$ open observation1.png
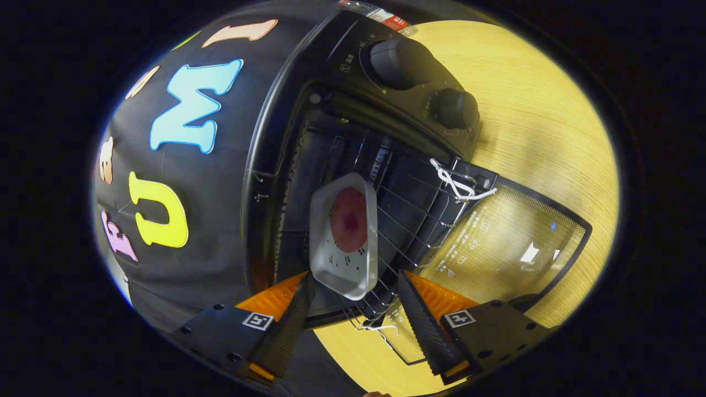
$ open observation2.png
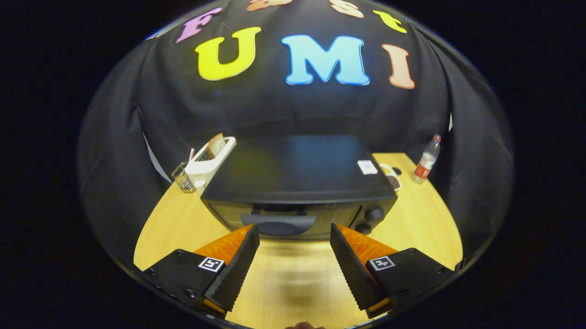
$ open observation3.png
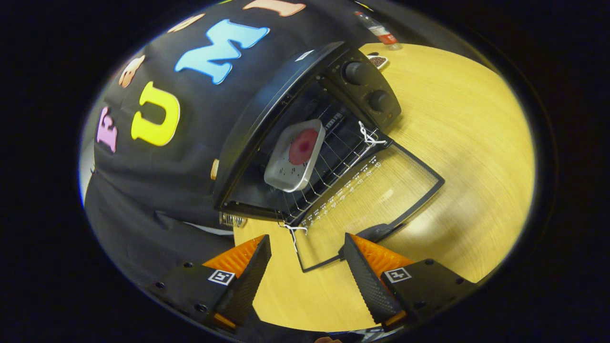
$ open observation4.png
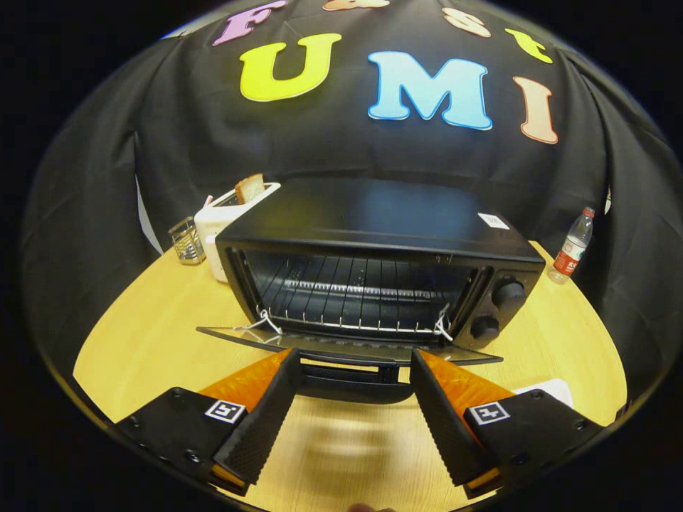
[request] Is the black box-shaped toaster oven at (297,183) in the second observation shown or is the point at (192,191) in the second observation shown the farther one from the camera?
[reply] The point at (192,191) in the second observation shown.
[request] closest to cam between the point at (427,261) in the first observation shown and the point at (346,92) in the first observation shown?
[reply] The point at (346,92) in the first observation shown.
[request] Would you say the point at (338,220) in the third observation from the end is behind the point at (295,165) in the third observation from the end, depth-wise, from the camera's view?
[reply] No.
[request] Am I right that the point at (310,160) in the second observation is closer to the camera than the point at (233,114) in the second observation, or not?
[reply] Yes.
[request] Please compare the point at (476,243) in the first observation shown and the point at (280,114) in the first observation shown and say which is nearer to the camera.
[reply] The point at (280,114) in the first observation shown.
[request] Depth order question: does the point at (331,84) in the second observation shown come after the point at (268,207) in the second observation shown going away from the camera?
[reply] Yes.
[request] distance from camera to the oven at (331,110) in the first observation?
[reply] 73 mm.
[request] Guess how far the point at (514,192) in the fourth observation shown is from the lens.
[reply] 539 mm.
